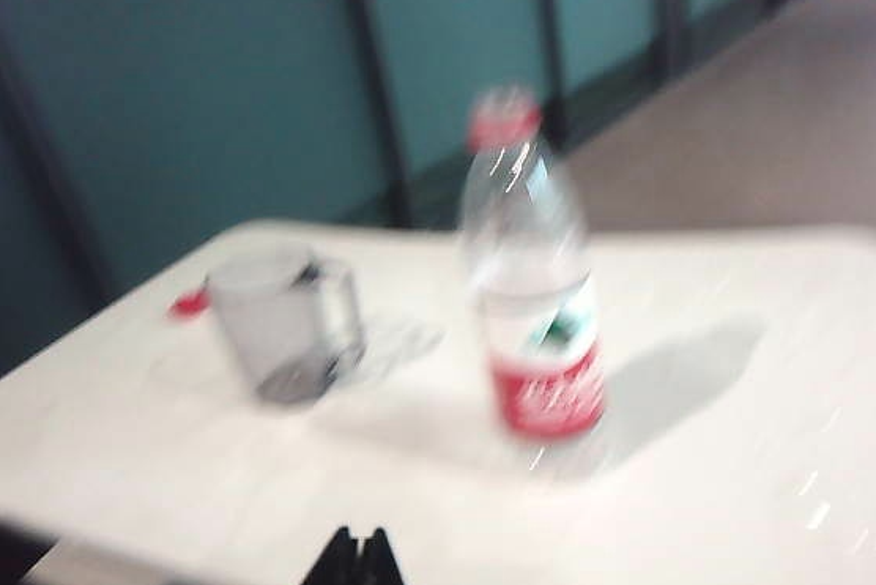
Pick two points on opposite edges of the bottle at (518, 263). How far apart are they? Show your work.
Physical span ≈ 5.8 cm
Endpoints: (469, 272), (583, 253)
Apparent span = sqrt((583 - 469)^2 + (272 - 253)^2) = 116 px
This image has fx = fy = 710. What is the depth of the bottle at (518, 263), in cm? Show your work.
Depth = focal length * physical span / apparent span = 710 * 5.8 / 116 = 35.5 cm
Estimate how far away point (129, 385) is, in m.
0.606
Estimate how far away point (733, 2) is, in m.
3.793
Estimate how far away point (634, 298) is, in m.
0.582
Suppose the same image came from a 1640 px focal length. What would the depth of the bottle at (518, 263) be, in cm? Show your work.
Depth = focal length * physical span / apparent span = 1640 * 5.8 / 116 = 82.0 cm
